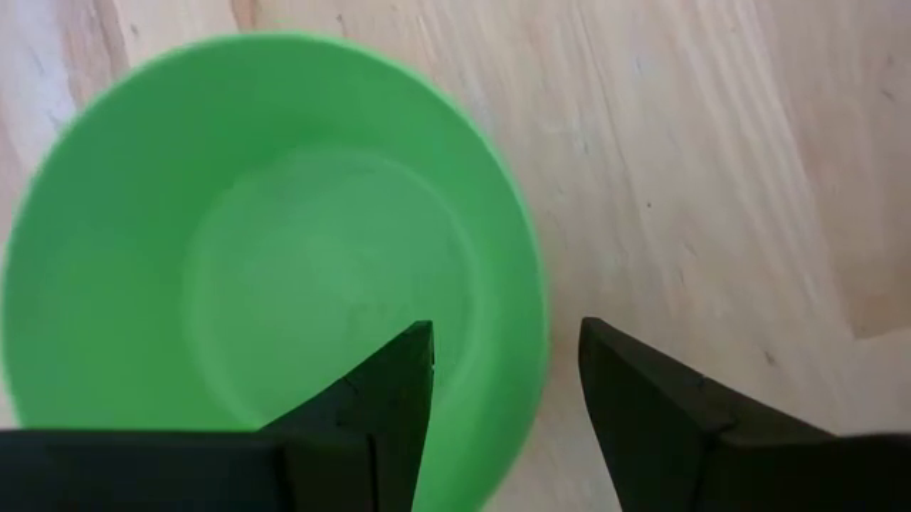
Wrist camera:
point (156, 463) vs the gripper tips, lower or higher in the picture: lower
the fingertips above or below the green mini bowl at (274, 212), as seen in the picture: below
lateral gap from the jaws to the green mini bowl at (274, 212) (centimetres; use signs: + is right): -7
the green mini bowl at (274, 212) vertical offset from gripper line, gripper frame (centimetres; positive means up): 2
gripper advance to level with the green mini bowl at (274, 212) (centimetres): 4
